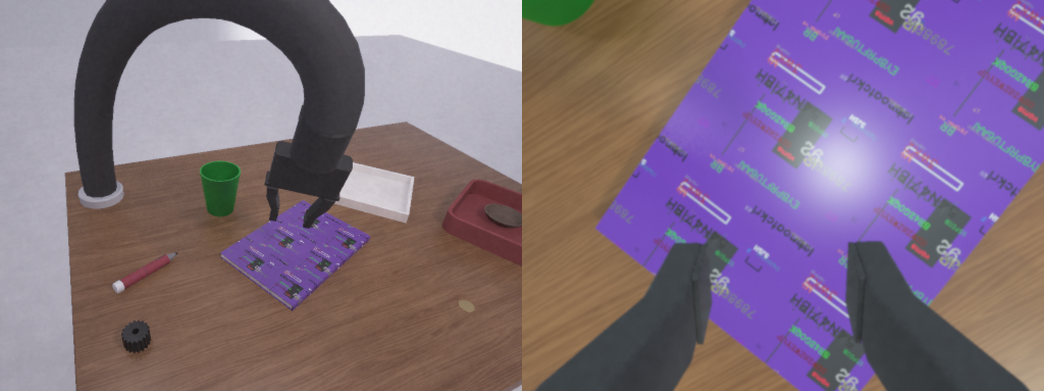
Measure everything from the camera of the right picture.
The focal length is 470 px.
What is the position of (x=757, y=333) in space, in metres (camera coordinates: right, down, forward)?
(-0.014, 0.075, 0.253)

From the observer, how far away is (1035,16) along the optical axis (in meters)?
0.23

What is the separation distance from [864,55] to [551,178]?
19.5cm

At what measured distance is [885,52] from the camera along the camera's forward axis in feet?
0.78

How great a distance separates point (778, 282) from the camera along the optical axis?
251 millimetres

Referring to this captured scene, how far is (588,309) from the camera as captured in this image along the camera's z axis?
0.907 ft

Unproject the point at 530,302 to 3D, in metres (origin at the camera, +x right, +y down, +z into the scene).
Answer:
(-0.154, 0.065, 0.281)

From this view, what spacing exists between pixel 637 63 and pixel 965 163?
18.8 centimetres

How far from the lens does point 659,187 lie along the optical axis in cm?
25.6

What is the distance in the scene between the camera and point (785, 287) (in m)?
0.25

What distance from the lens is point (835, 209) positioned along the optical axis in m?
0.24

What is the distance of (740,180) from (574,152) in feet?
0.35

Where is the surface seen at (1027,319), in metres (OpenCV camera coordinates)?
(0.127, 0.064, 0.248)

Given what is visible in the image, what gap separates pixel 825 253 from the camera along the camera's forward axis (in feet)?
0.81

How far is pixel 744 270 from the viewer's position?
0.25 meters

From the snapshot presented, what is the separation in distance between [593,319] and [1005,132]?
25.0cm
